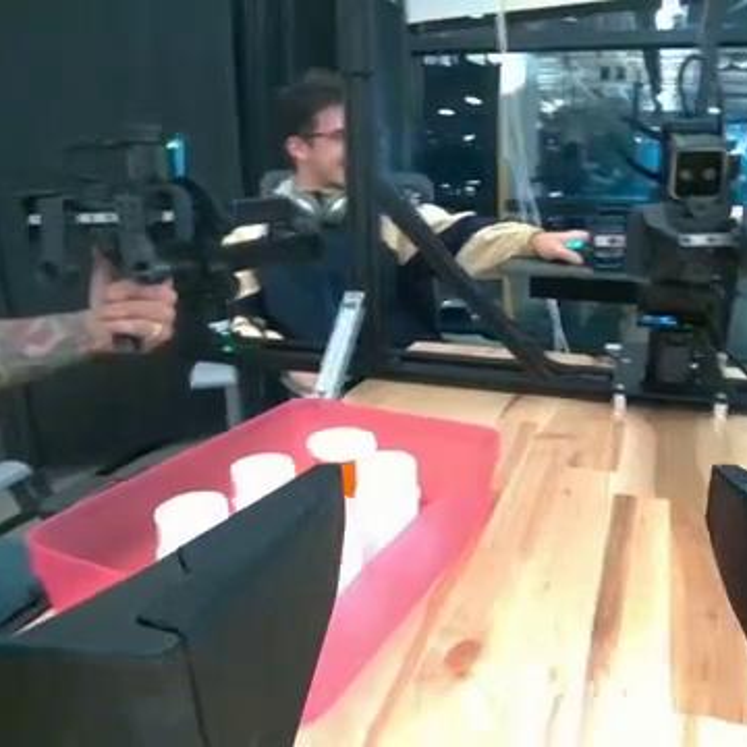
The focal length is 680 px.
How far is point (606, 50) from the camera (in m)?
3.258
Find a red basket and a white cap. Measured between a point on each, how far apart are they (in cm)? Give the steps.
Red basket: pixel (94, 546), depth ≈ 39.8 cm
White cap: pixel (264, 469), depth ≈ 42.6 cm
Difference in the image plane ≈ 10.3 cm
Depth difference = 42.6 − 39.8 = 2.8 cm
Distance = √(difference in the image plane² + depth difference²) = √(10.3² + 2.8²) = 10.7 cm
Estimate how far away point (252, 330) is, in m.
0.925
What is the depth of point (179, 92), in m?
2.170
